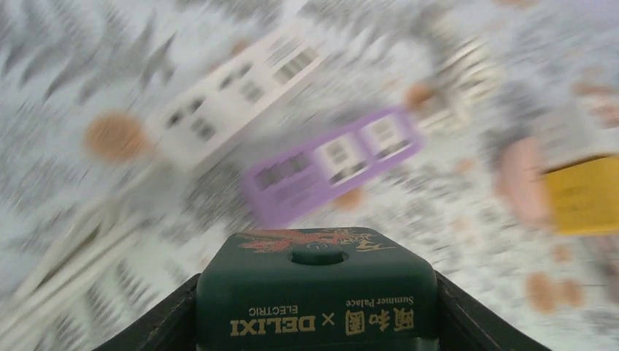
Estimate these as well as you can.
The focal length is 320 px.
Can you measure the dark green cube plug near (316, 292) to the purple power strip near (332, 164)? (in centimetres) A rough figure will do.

That's roughly 18 cm.

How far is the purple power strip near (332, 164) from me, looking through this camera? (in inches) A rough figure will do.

Maybe 10 in.

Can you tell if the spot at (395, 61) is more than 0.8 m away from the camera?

no

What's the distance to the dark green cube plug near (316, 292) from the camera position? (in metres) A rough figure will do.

Roughly 0.07 m.

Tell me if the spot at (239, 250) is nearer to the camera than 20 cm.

yes

